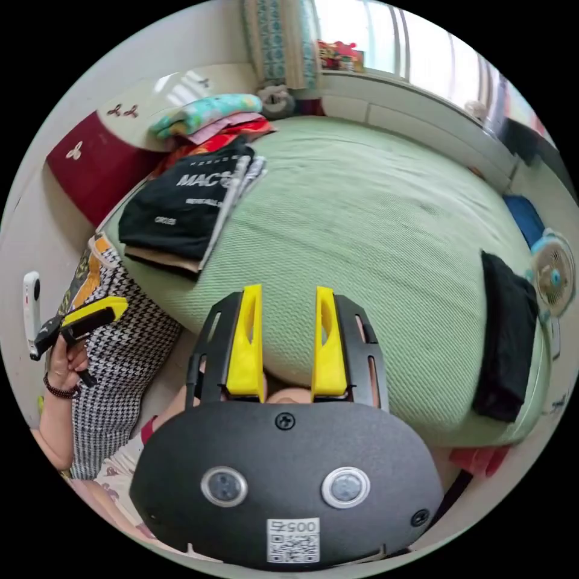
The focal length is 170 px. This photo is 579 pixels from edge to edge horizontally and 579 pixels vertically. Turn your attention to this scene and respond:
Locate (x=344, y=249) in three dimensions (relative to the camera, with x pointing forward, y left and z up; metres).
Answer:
(0.299, -0.099, 0.081)

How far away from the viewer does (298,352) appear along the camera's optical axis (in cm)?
23.8

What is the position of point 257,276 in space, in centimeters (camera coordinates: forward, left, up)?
(29.4, 6.1, 2.9)

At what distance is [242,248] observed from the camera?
32.2cm

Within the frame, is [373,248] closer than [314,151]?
Yes

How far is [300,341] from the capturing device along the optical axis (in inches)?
9.52

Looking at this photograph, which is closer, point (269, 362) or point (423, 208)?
point (269, 362)

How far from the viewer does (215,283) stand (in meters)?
0.303

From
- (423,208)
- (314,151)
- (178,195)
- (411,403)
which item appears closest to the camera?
(411,403)

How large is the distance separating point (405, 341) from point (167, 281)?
474 millimetres

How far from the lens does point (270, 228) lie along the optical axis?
1.084 feet

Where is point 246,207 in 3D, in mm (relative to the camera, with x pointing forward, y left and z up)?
(363, 106, 203)

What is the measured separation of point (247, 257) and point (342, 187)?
305 mm

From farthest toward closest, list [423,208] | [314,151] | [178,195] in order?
[314,151], [423,208], [178,195]

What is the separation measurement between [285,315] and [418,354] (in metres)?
0.221

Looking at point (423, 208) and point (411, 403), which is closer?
point (411, 403)

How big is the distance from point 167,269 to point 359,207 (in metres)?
0.447

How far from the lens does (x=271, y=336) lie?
0.827 ft

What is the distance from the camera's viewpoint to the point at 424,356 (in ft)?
0.669

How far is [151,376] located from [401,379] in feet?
3.105

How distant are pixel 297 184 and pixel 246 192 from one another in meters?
0.135

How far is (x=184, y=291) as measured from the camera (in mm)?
305

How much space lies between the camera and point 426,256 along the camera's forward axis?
0.276m
